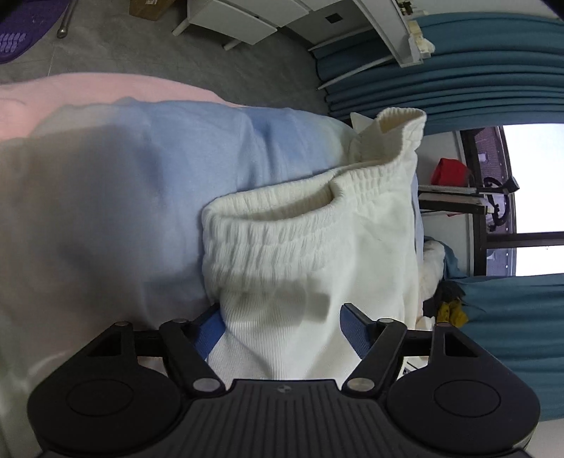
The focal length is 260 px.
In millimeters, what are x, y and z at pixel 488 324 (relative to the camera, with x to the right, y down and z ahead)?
(1475, 570, 1406)

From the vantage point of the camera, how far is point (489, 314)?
4.582 feet

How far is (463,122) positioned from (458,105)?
113mm

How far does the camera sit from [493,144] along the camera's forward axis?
131.2 centimetres

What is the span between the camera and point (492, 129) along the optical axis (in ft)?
4.202

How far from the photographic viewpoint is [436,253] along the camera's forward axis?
52.23 inches

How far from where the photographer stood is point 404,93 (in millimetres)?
1429

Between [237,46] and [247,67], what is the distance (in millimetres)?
142

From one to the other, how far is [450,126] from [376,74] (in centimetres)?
62.5

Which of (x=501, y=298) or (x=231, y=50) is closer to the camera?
(x=231, y=50)

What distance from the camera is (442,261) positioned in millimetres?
1379

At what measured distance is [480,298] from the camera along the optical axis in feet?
4.544

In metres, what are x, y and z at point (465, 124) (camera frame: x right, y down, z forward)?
(1.160, -0.779, 1.255)

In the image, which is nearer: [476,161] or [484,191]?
[484,191]

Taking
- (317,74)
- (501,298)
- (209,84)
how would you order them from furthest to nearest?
(317,74), (501,298), (209,84)

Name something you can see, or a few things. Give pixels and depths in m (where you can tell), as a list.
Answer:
- window [533,197]
- grey floor [176,53]: 0.816 m
- ribbed elastic waistband [268,239]
- cream knitted garment [310,268]
- bed cover [141,183]

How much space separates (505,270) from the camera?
1.449 m

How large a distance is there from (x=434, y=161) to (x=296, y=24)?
4.358 feet
